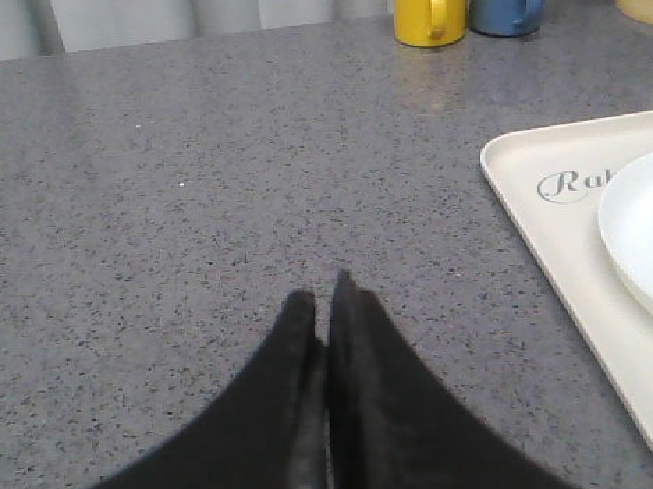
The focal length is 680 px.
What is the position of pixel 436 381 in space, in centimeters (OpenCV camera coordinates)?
(1.4, 1.8, 9.1)

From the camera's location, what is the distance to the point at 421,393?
0.284 ft

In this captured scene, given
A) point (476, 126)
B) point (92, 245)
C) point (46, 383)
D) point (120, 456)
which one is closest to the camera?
point (120, 456)

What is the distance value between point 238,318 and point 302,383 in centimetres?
27.0

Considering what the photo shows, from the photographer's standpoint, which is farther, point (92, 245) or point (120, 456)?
point (92, 245)

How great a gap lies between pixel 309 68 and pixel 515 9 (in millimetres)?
192

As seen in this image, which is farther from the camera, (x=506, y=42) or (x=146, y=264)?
(x=506, y=42)

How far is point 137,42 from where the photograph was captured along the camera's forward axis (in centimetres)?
68.1

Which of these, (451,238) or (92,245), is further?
(92,245)

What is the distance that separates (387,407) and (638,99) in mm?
494

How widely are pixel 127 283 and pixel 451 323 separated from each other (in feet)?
0.591

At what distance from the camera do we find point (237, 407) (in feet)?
0.271

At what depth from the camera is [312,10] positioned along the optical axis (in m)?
0.685

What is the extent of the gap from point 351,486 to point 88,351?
0.289 m

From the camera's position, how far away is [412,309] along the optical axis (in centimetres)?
35.1

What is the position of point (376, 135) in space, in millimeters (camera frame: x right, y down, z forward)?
(37, -80, 495)

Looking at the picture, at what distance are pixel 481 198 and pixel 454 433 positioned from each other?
0.358 metres

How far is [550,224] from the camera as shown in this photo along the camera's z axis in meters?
0.392

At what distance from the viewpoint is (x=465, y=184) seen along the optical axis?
43.5 cm

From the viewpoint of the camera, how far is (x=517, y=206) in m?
0.409

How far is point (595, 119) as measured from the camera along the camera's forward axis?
0.486 meters

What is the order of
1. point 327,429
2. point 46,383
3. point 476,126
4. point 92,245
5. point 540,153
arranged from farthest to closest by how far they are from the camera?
1. point 476,126
2. point 540,153
3. point 92,245
4. point 46,383
5. point 327,429

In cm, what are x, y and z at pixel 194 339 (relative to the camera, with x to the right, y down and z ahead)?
(-6.6, 4.7, 34.8)
